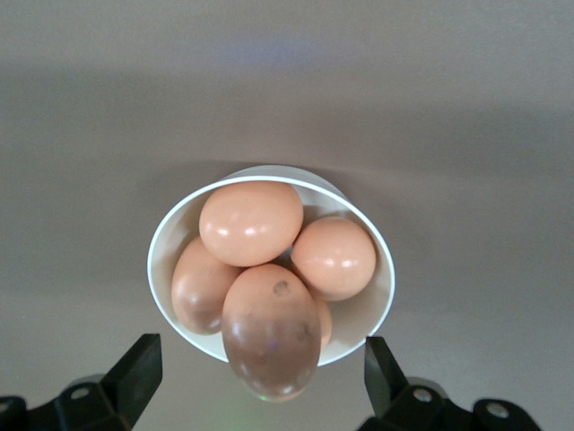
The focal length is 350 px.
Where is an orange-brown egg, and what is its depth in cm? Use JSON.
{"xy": [334, 256], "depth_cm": 15.7}
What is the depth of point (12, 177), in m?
0.197
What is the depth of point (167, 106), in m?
0.173
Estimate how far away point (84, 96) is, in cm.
17.3
